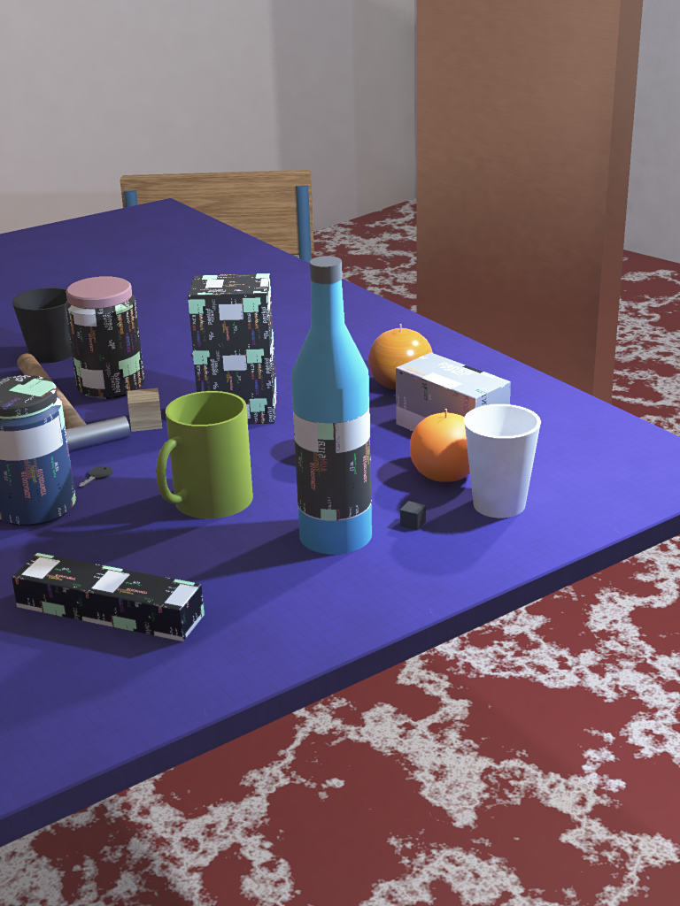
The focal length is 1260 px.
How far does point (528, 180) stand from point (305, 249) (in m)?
0.563

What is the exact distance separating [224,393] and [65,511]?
0.705 feet

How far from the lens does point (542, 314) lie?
304.9 centimetres

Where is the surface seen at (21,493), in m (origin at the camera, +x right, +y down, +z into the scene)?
(-0.337, 0.043, 1.332)

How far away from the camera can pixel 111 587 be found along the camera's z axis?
118.2 centimetres

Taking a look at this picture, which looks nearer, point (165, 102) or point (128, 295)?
point (128, 295)

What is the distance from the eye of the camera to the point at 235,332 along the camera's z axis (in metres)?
1.504

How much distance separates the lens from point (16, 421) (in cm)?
129.7

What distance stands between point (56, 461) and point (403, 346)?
0.479 m

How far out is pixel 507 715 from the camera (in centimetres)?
243.1

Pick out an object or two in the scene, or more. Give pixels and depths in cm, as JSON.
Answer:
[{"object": "cup", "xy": [44, 323], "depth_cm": 171.2}, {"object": "bottle", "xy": [331, 424], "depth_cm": 122.1}]

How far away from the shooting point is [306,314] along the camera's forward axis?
1882mm

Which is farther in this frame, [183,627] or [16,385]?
[16,385]

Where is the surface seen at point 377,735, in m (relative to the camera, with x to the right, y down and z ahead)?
(0.071, 0.537, 2.390)

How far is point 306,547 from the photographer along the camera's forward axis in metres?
1.303

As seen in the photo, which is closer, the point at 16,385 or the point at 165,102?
the point at 16,385

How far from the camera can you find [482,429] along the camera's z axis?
53.47 inches

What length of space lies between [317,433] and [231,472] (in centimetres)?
15.4
